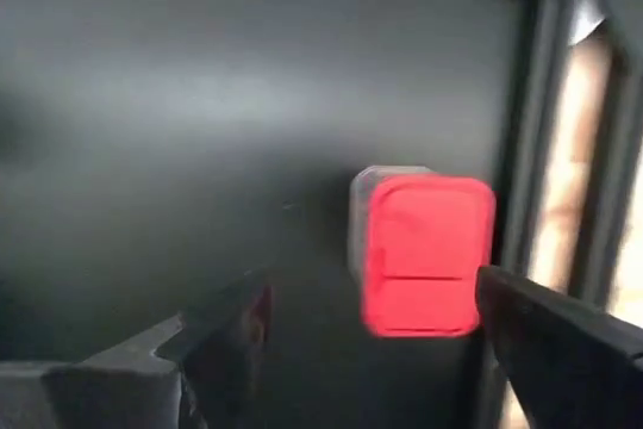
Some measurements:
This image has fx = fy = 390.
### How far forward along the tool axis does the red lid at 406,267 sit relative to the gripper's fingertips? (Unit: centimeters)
3.5 cm.

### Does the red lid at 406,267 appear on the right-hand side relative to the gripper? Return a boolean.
True

